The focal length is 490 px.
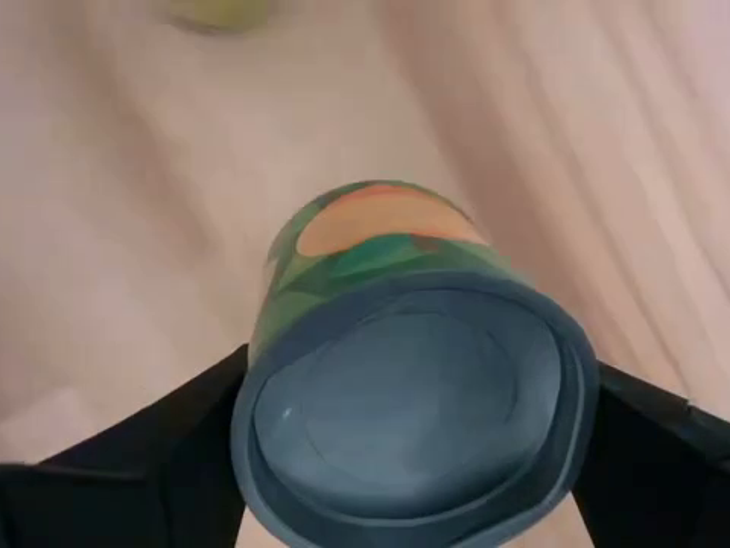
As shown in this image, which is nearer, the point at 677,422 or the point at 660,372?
the point at 677,422

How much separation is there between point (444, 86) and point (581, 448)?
6.88 inches

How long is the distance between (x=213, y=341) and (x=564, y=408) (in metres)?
0.174

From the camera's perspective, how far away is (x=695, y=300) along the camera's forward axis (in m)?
0.234

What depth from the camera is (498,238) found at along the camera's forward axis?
22.7 centimetres

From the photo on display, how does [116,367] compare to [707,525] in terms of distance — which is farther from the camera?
[116,367]

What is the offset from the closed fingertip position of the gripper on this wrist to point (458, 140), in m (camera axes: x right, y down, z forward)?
(0.032, -0.079, 0.112)

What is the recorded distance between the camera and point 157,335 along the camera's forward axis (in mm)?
227

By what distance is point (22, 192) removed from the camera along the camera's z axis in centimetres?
21.8

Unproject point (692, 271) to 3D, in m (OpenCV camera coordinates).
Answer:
(0.156, -0.001, 0.233)

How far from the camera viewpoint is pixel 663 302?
0.234m

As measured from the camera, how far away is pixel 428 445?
3.55 inches

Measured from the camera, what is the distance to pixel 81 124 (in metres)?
0.215

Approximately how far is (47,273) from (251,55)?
0.442ft

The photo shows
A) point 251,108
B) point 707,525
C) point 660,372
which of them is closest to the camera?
point 707,525

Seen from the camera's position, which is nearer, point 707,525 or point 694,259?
point 707,525

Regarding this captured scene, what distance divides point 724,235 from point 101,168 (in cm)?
29.0

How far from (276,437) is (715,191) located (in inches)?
9.40

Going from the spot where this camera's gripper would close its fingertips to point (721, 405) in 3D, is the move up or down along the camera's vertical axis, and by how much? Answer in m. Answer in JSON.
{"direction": "down", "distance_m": 0.046}

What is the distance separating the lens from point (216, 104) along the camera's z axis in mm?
216

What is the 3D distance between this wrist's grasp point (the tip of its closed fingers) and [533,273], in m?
0.140

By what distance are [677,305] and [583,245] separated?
0.056 meters

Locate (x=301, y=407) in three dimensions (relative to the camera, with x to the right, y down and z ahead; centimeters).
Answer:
(-1.1, 2.3, 8.6)

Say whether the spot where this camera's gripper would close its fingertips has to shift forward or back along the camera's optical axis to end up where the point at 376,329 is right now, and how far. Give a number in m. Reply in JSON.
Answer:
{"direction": "back", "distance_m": 0.026}

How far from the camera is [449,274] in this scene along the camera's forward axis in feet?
0.246

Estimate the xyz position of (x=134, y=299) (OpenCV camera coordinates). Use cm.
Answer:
(-10.6, 1.2, 22.5)

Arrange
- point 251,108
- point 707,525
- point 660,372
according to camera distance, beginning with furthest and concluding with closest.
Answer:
point 660,372 → point 251,108 → point 707,525
